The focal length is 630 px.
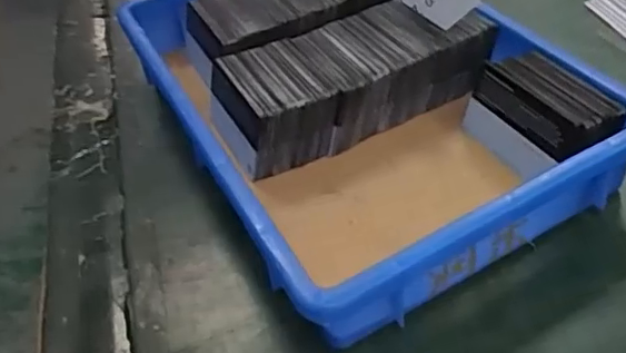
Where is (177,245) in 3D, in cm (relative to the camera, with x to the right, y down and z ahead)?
(-8.5, 4.3, 41.7)

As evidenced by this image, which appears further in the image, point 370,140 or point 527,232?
point 370,140

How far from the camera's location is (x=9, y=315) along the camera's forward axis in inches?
53.65

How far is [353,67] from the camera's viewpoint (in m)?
0.431

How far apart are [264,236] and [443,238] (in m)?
0.092

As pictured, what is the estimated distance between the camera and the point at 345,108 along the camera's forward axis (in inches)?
16.48

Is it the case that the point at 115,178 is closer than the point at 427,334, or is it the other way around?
the point at 427,334

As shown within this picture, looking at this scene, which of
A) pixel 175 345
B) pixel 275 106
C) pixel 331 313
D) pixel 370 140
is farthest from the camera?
pixel 370 140

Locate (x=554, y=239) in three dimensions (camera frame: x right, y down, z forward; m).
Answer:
(0.147, 0.038, 0.383)

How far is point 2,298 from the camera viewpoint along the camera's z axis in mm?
1391

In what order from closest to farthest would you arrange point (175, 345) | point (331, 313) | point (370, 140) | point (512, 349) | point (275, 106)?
1. point (331, 313)
2. point (512, 349)
3. point (175, 345)
4. point (275, 106)
5. point (370, 140)

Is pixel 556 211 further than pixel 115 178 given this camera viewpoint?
No

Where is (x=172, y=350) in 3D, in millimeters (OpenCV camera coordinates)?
(-77, 95, 368)

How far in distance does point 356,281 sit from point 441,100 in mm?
207

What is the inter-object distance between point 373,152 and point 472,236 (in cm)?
13.8

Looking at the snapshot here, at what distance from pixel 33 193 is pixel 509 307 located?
144.9 centimetres

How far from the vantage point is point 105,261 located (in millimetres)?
433

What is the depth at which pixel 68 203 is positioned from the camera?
470 millimetres

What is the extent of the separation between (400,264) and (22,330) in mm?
1236

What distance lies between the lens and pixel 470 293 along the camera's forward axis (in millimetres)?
364

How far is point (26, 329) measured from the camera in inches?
52.95

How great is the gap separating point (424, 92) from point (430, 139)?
0.035m

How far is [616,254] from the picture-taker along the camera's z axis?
0.371 meters
